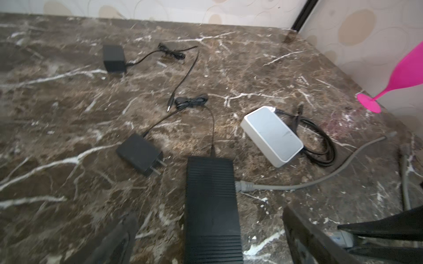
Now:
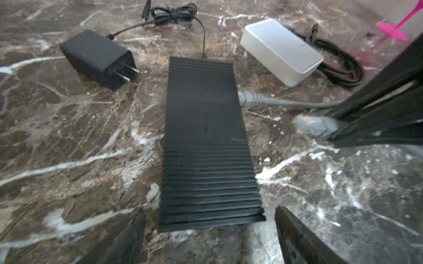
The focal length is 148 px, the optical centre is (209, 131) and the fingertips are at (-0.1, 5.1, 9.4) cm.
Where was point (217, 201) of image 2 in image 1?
out of view
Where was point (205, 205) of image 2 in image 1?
out of view
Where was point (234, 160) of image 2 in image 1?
[230, 250]
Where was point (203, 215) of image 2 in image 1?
out of view
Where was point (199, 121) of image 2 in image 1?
[208, 216]
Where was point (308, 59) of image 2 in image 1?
[291, 148]
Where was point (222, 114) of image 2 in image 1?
[223, 208]
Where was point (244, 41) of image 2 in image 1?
[243, 125]
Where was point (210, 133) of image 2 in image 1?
[215, 226]
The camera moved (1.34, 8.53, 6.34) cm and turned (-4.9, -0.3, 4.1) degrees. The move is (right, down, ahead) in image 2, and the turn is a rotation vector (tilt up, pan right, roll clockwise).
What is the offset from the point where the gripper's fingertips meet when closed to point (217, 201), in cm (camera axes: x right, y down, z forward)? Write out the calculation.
Match in image 1: out of view, so can't triangulate
Depth by eye ≈ 9.3 cm
Right of the camera ≈ 0.5 cm
Down from the camera ≈ 4.1 cm
From the fingertips = (right, down, depth) − fingertips = (0.5, 4.1, 9.3) − (-0.1, 5.1, 9.4) = (0.6, -1.0, -0.1) cm
Between the fingers? yes
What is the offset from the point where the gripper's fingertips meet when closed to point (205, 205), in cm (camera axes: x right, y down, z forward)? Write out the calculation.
Match in image 1: out of view, so can't triangulate
Depth by eye ≈ 9.0 cm
Right of the camera ≈ -0.2 cm
Down from the camera ≈ 4.2 cm
From the fingertips = (right, down, depth) − fingertips = (-0.2, 4.2, 9.0) − (-0.1, 5.1, 9.4) = (-0.1, -0.9, -0.4) cm
Between the fingers? yes
